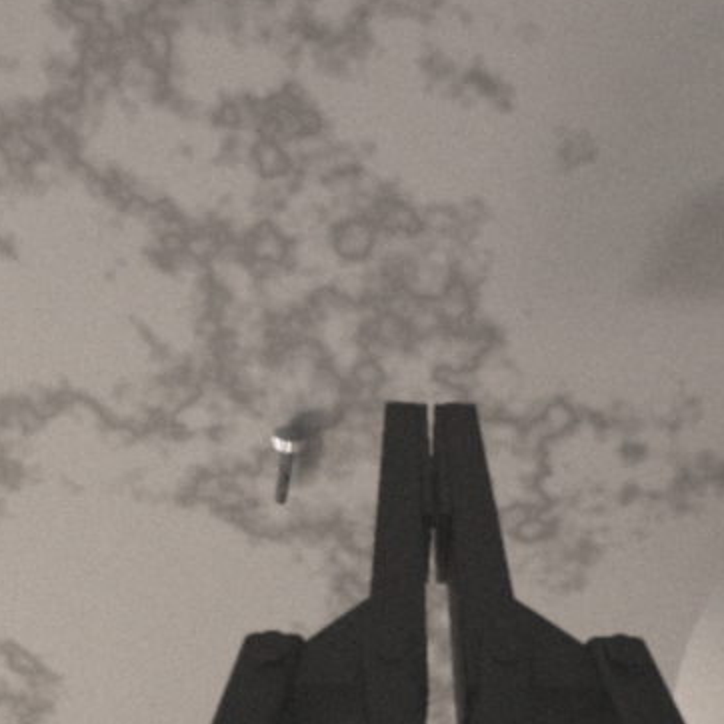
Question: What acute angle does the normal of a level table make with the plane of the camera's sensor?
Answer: 65 degrees.

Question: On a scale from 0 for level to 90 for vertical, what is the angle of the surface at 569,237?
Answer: 0 degrees.

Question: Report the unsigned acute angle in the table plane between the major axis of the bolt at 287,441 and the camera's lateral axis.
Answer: 81 degrees.

